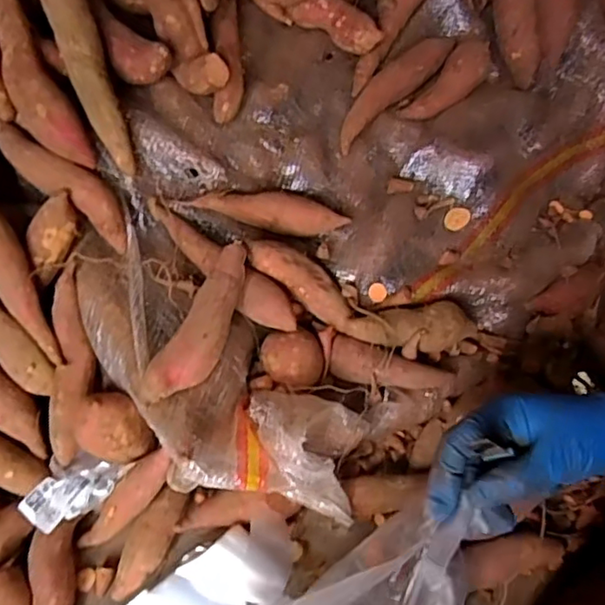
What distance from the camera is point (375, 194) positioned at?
53.7 centimetres

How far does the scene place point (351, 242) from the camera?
50.5cm

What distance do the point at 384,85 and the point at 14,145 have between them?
1.005 feet

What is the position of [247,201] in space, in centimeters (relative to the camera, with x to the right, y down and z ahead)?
(-4.4, -8.2, 49.7)

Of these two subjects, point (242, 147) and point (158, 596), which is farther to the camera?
point (242, 147)

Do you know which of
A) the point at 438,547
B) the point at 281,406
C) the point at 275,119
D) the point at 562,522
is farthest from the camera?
the point at 275,119

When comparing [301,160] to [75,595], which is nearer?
[75,595]

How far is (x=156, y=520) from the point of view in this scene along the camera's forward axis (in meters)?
0.454

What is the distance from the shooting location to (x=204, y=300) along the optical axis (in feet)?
1.421

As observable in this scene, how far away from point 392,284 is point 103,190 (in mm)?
237

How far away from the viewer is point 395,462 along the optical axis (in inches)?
19.26

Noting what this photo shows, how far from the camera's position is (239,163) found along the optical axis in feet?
1.677

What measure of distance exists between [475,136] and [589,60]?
13.8 cm

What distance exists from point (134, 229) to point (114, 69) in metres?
0.132

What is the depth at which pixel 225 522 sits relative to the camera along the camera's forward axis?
457 millimetres

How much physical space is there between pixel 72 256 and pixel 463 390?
32.6 cm

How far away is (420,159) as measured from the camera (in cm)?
53.1

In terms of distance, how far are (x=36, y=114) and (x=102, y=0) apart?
13.6 cm

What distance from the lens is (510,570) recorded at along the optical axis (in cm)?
43.2

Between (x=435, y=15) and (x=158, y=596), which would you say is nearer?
(x=158, y=596)

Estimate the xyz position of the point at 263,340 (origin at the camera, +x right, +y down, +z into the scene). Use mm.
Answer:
(-30, 31, 482)

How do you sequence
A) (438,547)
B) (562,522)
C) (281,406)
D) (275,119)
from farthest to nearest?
(275,119)
(562,522)
(281,406)
(438,547)

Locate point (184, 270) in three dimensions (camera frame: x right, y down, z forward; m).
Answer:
(-0.094, -0.025, 0.490)
